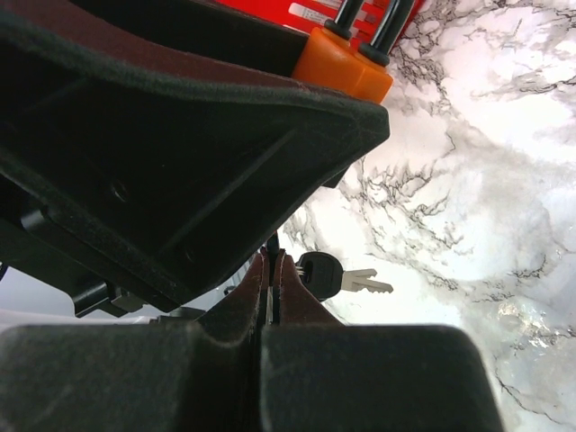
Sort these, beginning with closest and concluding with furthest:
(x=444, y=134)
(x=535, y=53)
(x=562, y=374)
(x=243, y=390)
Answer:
(x=243, y=390) < (x=562, y=374) < (x=535, y=53) < (x=444, y=134)

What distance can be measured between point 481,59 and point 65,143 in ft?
0.861

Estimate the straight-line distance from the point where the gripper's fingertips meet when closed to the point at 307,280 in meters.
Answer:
0.027

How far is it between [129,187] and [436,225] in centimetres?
21.7

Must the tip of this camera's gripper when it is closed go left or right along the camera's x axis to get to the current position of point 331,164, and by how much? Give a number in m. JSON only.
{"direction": "right", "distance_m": 0.019}

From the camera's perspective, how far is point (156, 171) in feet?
0.262

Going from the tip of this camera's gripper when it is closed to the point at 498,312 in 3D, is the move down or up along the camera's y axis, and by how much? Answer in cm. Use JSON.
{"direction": "down", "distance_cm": 3.3}

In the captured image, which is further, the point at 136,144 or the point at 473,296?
the point at 473,296

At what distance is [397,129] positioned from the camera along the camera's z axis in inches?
12.09

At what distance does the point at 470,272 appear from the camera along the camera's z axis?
214mm

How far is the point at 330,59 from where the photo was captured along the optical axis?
112 millimetres

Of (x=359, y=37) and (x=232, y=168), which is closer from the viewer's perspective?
(x=232, y=168)

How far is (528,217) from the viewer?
18.8 centimetres

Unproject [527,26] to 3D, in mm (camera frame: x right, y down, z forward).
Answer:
(144, -116, 211)

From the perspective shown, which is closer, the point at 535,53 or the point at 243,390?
the point at 243,390

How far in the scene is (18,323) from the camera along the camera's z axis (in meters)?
0.328

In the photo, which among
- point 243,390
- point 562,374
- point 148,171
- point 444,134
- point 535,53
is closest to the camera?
point 243,390

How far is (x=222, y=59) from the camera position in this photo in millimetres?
122

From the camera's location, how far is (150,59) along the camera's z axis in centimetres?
6.1

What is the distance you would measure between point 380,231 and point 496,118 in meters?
0.122

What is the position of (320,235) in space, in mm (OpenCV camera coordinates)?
(34, 19, 395)

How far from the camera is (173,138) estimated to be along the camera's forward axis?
76 mm

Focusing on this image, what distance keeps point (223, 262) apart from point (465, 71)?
0.238 meters

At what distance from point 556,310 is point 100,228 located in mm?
197

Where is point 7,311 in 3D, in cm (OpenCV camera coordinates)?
(-26.7, 8.9, 32.9)

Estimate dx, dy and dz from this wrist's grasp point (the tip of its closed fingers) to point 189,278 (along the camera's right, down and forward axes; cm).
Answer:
(-2.1, -0.3, -5.4)

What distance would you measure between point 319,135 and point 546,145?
158 millimetres
